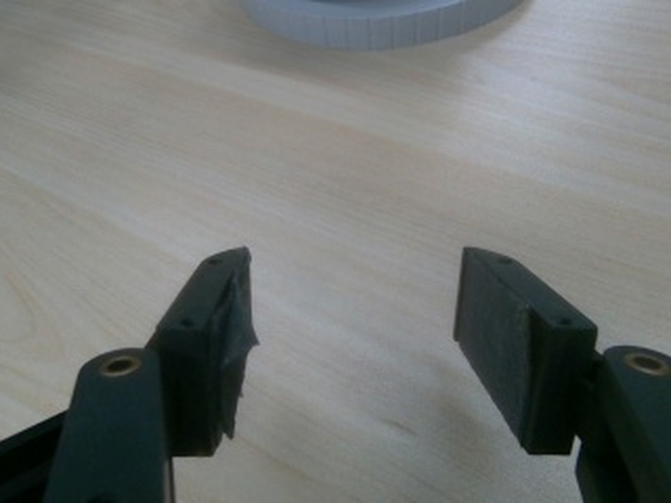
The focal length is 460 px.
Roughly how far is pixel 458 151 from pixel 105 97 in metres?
0.17

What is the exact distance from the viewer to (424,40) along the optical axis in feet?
0.69

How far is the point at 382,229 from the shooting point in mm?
159

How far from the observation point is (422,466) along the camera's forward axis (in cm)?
11.9

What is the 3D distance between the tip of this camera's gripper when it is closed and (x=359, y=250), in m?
0.04

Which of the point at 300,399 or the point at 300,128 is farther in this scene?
the point at 300,128

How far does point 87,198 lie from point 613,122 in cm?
20.8

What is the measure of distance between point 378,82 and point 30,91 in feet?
0.60

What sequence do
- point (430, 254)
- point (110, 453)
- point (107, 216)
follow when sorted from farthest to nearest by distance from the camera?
point (107, 216) → point (430, 254) → point (110, 453)

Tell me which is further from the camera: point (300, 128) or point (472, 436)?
point (300, 128)

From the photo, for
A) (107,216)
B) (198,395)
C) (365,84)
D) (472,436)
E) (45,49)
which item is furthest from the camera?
(45,49)

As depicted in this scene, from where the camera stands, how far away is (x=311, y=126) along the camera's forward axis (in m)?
0.19

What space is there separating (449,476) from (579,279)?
0.231ft

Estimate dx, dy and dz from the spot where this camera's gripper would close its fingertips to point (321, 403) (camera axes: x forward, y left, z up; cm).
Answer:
(1.7, 0.7, -3.7)

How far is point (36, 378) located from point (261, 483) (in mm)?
84

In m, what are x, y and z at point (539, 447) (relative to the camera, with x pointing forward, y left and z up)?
(0.077, -0.034, -0.032)

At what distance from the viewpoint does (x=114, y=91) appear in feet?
0.73

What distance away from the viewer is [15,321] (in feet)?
0.51

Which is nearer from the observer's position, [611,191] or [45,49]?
[611,191]

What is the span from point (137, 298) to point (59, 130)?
11.2 centimetres

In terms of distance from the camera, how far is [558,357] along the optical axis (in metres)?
0.07

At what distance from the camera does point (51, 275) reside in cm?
16.5

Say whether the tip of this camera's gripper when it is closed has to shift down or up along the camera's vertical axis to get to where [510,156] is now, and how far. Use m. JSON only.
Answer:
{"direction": "up", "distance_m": 0.041}

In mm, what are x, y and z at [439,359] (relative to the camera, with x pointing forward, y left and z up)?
(133, -30, -31)

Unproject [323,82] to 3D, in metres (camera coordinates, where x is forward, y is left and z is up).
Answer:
(0.205, 0.005, 0.076)

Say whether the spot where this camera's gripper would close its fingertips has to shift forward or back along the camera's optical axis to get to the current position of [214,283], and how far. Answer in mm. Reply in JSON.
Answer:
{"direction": "back", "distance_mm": 31}

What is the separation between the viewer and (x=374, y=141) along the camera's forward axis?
0.596 ft
